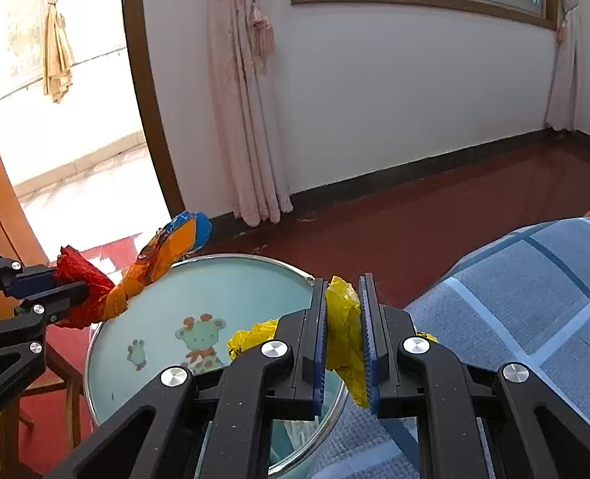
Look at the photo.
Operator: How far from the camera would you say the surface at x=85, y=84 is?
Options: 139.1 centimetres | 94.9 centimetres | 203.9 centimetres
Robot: 203.9 centimetres
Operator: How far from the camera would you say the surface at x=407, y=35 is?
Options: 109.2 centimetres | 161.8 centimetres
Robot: 109.2 centimetres
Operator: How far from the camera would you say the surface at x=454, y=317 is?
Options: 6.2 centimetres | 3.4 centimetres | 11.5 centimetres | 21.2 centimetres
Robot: 21.2 centimetres
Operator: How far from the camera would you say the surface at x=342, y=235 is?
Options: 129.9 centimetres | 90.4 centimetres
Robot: 129.9 centimetres
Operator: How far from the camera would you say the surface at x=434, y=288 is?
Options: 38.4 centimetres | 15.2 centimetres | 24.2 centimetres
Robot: 24.2 centimetres
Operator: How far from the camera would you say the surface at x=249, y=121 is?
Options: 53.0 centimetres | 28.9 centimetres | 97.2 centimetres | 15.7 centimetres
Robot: 97.2 centimetres
